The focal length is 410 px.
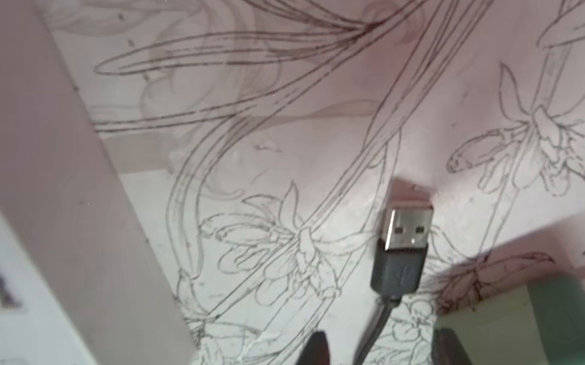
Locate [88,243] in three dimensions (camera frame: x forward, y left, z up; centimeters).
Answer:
(12.4, 5.1, -1.3)

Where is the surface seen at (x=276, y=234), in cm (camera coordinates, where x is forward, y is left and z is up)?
(13.2, 0.3, -1.4)

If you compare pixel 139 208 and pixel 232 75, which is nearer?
pixel 232 75

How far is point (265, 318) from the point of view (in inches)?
6.01

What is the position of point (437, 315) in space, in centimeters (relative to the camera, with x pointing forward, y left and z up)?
(13.5, -4.8, -4.0)

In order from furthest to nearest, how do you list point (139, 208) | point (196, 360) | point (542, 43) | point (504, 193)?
point (196, 360) > point (139, 208) > point (504, 193) > point (542, 43)

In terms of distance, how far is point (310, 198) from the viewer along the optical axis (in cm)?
12.2

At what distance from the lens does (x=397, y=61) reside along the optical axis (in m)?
0.095

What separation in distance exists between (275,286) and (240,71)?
6.8 cm

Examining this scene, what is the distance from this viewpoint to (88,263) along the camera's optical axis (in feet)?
0.407

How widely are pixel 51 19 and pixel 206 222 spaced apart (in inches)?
2.48

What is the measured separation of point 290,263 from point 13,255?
67mm

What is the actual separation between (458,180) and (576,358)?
49 millimetres

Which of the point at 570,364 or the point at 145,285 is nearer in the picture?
the point at 570,364

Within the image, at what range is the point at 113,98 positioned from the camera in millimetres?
119

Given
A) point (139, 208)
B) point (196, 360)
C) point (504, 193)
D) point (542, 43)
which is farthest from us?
point (196, 360)

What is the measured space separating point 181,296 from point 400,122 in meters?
0.095

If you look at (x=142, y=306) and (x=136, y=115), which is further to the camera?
(x=142, y=306)

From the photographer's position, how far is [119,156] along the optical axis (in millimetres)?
128

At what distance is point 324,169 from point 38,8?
0.078 m

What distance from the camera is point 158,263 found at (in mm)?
149

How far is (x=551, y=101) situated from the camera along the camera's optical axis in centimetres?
8.9

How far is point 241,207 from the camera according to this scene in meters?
0.129
